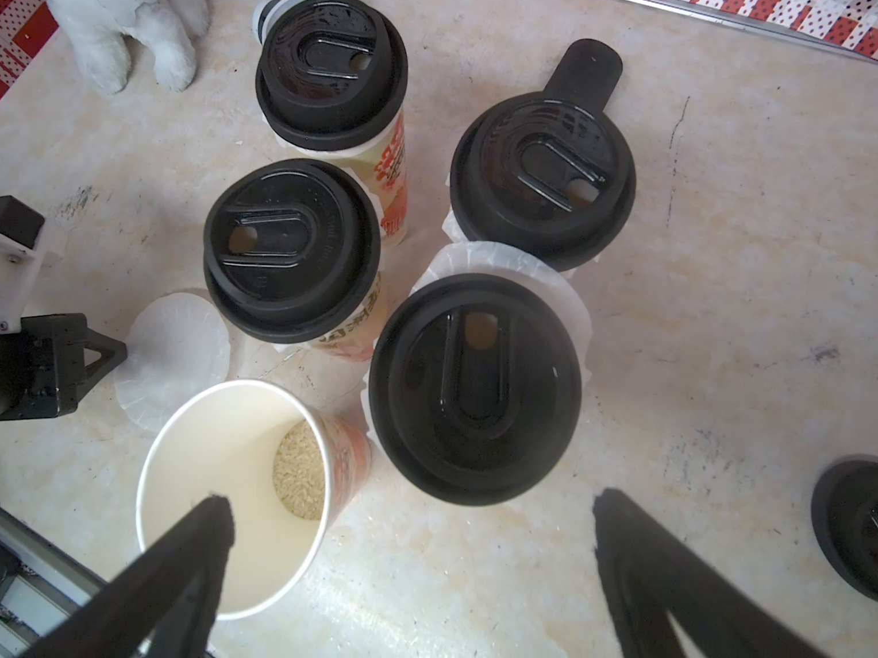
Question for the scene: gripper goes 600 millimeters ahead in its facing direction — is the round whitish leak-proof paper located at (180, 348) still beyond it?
nope
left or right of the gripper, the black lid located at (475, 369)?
right
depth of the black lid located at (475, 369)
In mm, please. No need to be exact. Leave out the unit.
157
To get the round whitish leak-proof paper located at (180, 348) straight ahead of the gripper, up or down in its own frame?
down
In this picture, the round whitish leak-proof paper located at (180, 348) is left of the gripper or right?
left
